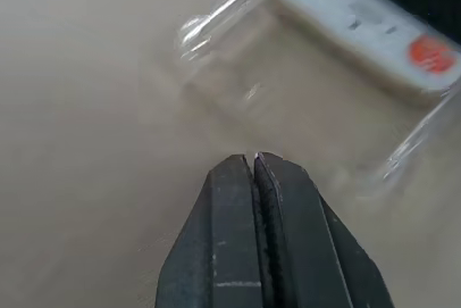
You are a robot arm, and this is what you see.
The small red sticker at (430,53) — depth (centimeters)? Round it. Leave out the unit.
11
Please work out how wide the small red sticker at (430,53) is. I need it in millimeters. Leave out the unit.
10
